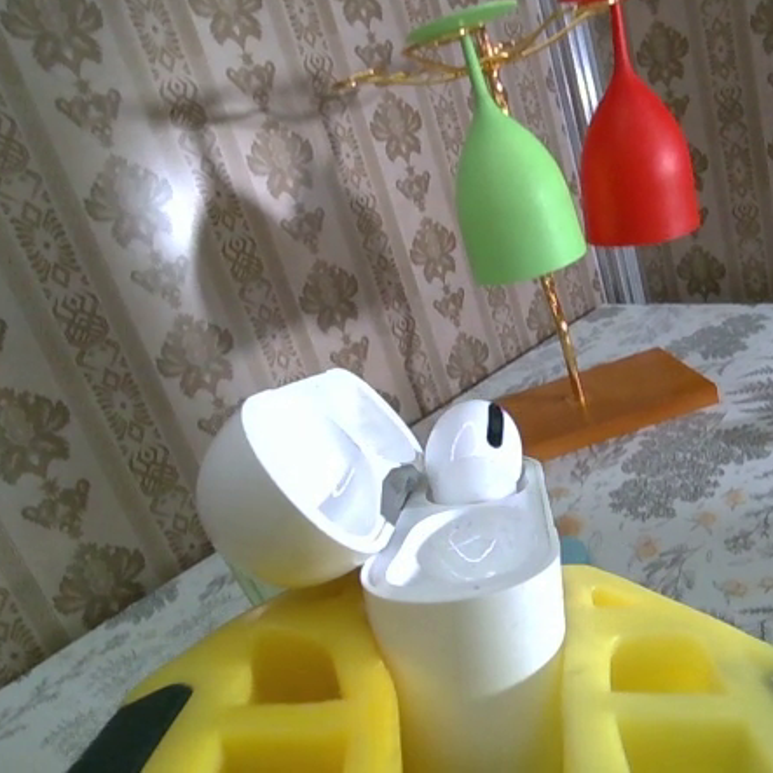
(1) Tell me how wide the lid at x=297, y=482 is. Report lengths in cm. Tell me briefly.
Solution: The width across the lid at x=297, y=482 works out to 2.0 cm.
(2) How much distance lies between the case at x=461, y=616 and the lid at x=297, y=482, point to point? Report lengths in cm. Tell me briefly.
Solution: Taking depth into account, the case at x=461, y=616 and the lid at x=297, y=482 are 2.1 cm apart.
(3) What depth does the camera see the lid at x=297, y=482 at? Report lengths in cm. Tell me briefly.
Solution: From the lens, the lid at x=297, y=482 is about 6.8 cm away.
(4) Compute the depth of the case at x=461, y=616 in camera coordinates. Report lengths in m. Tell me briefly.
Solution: Looking through the camera, the case at x=461, y=616 is about 0.062 m away.
